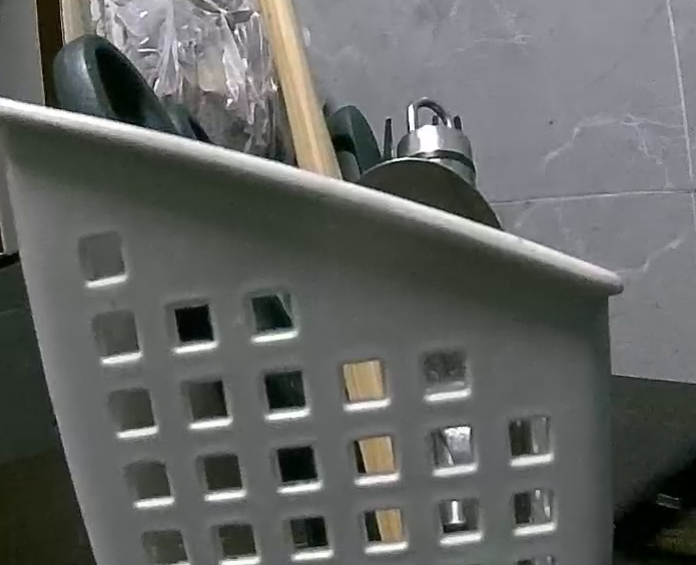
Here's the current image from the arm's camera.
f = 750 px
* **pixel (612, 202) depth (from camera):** 21.8 in
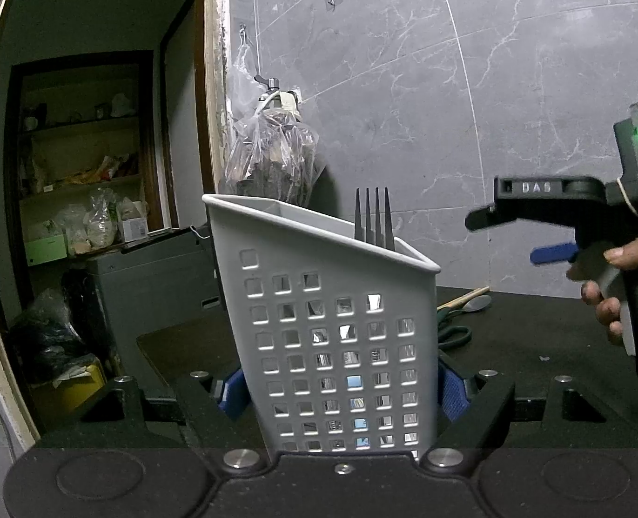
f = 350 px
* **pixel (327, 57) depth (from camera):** 28.3 in
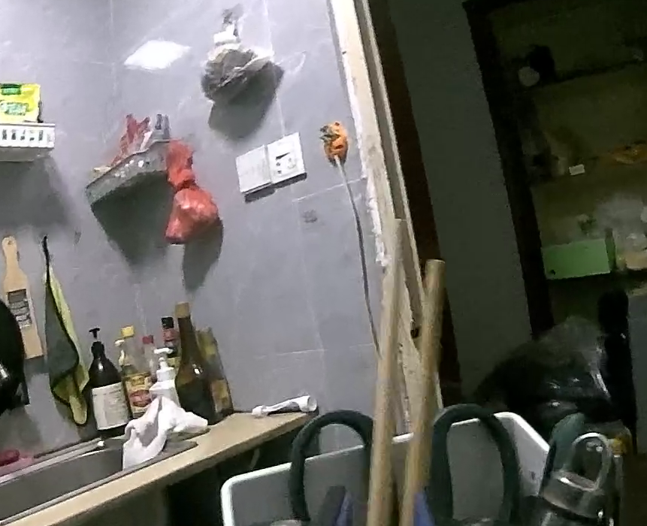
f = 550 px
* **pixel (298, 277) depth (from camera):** 43.9 in
